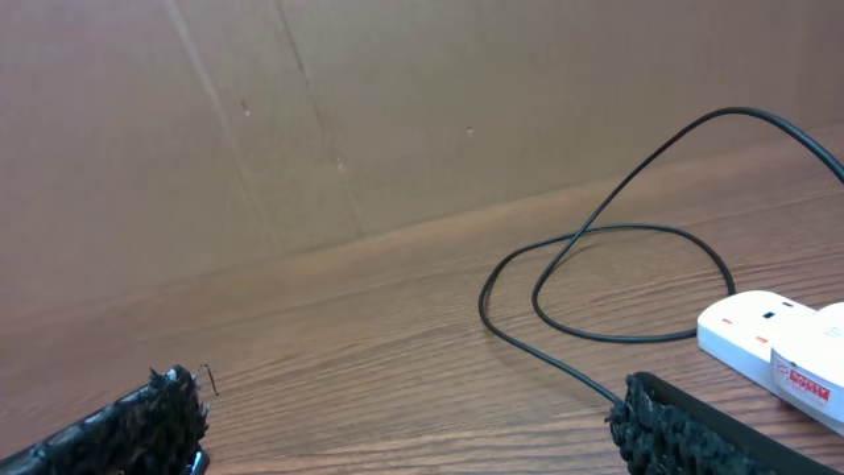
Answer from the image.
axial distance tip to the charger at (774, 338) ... 14.6 cm.
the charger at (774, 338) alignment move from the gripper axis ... 22.4 cm to the right, then 9.9 cm down.
